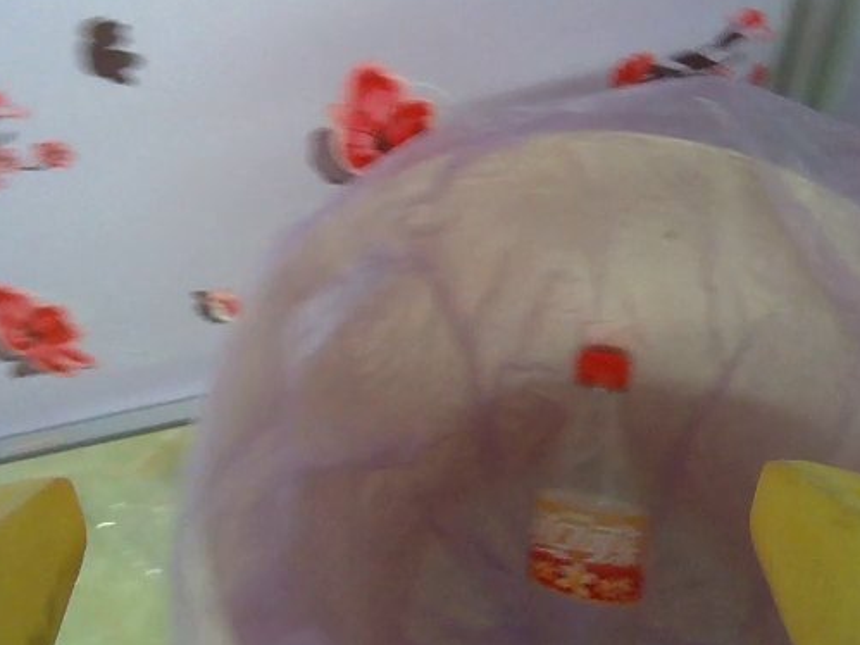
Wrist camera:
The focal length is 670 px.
Sweeping your eyes across from the right edge, would the orange-capped bottle near (592, 525) be seen after or before the midpoint?
before

Viewing this photo on a small screen that starts at the top and scrolls down, which of the red cap near (602, 364) or the orange-capped bottle near (592, 525) comes into view last?
the orange-capped bottle

With col = 1 - int(2 * x / width), which index would the red cap near (602, 364) get, column 0 or column 1?
column 0

